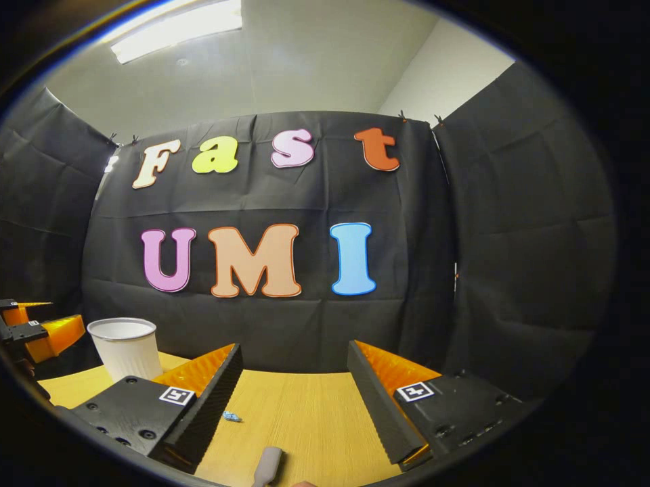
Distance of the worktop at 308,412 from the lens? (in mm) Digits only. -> 433
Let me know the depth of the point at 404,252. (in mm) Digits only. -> 873
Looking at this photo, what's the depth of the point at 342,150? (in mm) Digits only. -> 953
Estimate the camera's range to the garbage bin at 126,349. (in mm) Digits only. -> 311
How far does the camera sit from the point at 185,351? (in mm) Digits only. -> 719
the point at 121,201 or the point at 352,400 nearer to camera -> point at 352,400
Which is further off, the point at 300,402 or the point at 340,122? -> point at 340,122
